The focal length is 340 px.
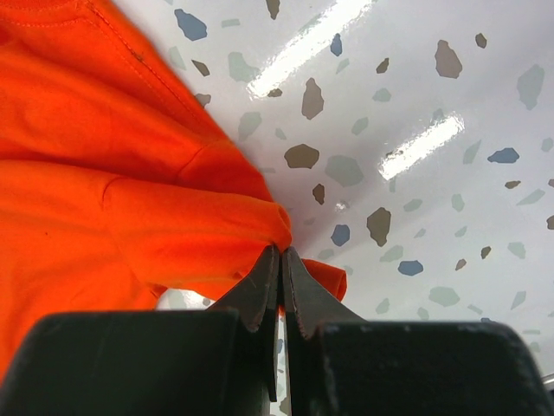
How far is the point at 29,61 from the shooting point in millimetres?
204

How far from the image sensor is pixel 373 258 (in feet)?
0.748

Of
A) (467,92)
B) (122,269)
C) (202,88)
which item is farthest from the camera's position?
(122,269)

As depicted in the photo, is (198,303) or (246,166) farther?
(198,303)

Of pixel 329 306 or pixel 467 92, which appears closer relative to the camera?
pixel 329 306

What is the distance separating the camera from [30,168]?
22.4cm

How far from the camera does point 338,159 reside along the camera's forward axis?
20.8 centimetres

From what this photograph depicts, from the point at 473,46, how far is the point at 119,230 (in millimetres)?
232

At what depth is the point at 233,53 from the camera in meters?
0.196

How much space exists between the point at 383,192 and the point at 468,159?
0.051m

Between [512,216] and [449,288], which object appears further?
[449,288]

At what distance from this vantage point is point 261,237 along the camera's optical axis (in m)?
0.180

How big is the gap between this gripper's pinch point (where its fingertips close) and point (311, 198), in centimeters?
7.8

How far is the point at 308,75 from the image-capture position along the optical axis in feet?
0.637

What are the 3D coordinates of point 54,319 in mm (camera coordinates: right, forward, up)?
(-23, 34, -11)

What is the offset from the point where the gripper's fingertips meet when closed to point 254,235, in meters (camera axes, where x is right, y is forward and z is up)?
(-0.014, 0.033, 0.006)

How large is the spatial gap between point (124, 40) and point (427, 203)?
20.5cm

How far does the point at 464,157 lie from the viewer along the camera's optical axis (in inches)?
7.70

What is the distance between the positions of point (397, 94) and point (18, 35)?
229mm

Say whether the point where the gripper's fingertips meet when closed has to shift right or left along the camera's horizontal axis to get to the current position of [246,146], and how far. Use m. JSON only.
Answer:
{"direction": "left", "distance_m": 0.022}

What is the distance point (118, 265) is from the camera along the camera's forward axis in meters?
0.247

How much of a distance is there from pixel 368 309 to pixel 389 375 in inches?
8.86

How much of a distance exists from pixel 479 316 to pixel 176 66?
25.6cm

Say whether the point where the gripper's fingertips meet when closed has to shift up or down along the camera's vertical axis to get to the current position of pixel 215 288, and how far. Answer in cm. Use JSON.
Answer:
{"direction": "down", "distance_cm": 2.9}

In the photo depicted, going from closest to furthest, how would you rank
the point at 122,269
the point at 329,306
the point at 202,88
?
the point at 329,306 → the point at 202,88 → the point at 122,269

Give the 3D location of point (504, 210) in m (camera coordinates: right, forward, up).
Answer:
(0.132, 0.203, 0.002)

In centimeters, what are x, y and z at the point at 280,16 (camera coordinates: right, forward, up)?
(-0.2, 18.6, 10.8)
